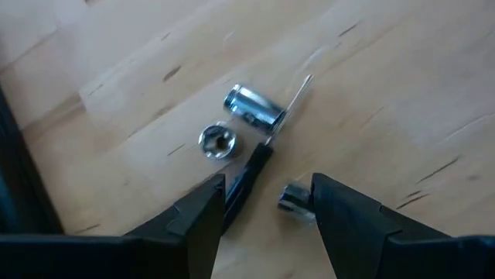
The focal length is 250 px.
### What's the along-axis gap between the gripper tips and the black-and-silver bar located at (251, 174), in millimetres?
approx. 17 mm

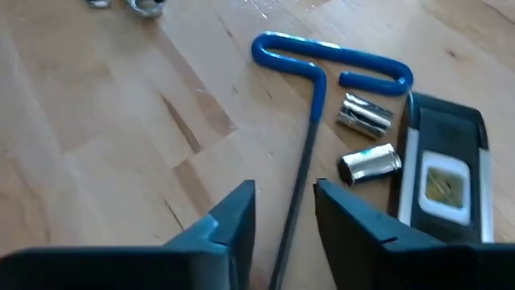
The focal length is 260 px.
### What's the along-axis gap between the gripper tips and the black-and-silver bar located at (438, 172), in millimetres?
approx. 20 mm

